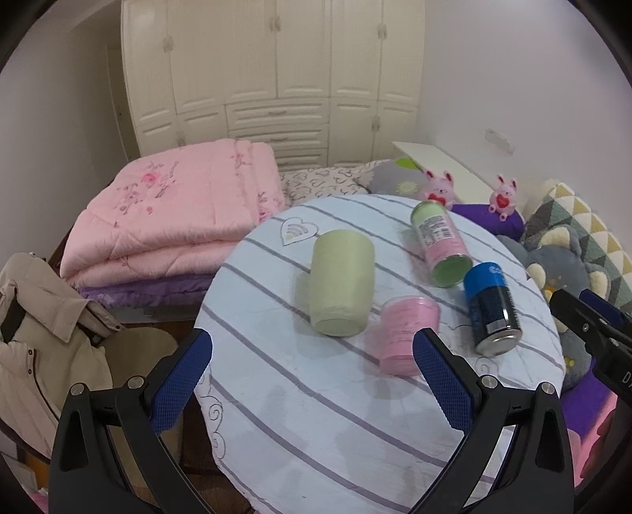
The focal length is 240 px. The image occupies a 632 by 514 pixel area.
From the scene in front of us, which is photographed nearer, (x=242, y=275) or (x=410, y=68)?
(x=242, y=275)

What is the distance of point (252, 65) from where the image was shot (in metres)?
1.297

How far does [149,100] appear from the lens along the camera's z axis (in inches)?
49.87

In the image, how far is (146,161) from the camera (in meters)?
1.079

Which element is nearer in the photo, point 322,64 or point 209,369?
point 209,369

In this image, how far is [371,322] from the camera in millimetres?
279

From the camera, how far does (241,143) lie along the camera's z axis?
1.310 meters

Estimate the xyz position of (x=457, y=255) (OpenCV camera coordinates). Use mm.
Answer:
(190, -7, 275)

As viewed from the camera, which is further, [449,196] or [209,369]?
[449,196]

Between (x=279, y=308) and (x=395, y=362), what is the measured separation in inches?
5.92

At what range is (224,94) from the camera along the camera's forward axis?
4.646 feet

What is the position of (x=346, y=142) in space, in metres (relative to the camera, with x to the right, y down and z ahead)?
(0.299, -0.981, 1.850)

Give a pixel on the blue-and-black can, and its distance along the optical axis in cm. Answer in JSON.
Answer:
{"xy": [492, 310], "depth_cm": 22.2}

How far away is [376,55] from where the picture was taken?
4.357 ft

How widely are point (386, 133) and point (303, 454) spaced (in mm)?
2176

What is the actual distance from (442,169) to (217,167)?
1253 millimetres

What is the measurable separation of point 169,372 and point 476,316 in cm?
30.9

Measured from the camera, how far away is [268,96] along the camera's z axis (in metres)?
1.495
